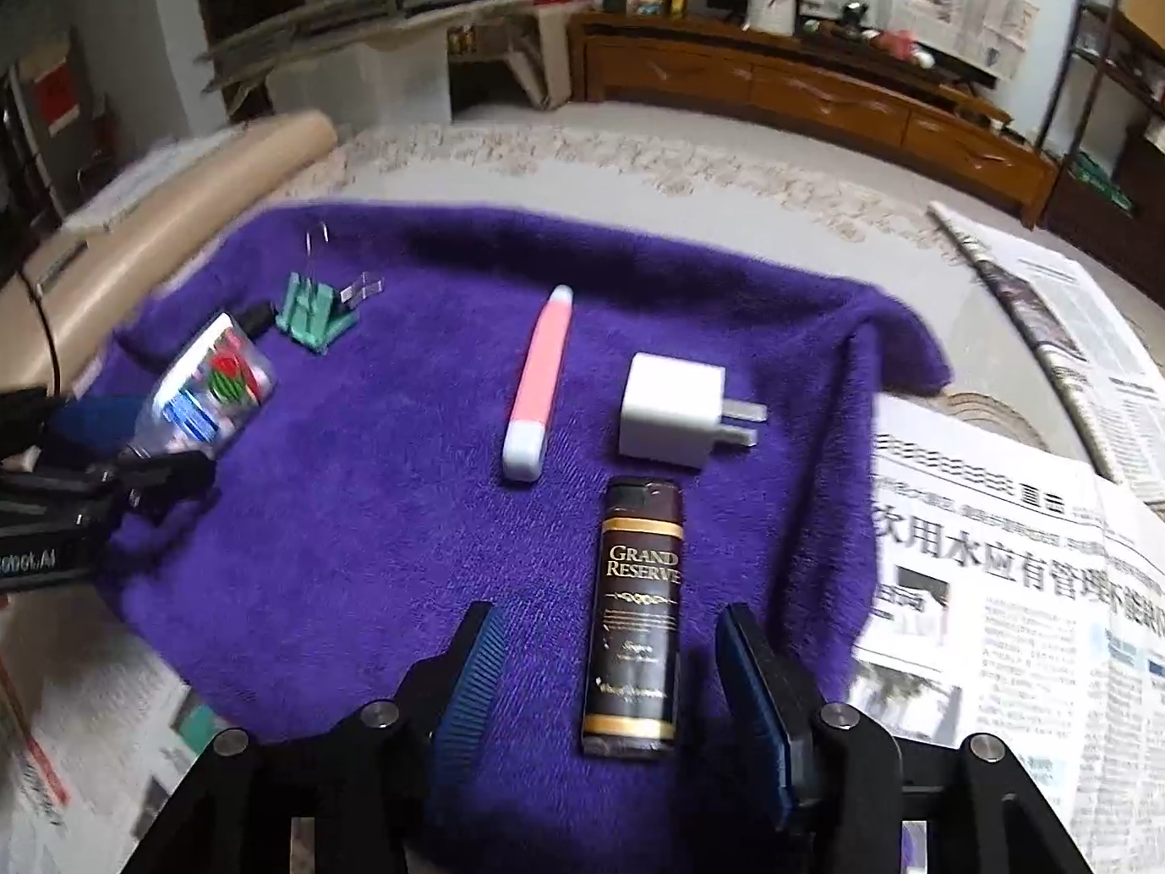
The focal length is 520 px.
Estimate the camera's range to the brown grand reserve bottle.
Maybe 0.135 meters.

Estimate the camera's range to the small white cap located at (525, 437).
Maybe 0.154 meters.

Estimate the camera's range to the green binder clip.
Maybe 0.198 meters.

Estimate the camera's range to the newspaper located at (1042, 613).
Maybe 0.136 meters.

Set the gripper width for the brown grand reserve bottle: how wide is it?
Close to 0.022 meters.

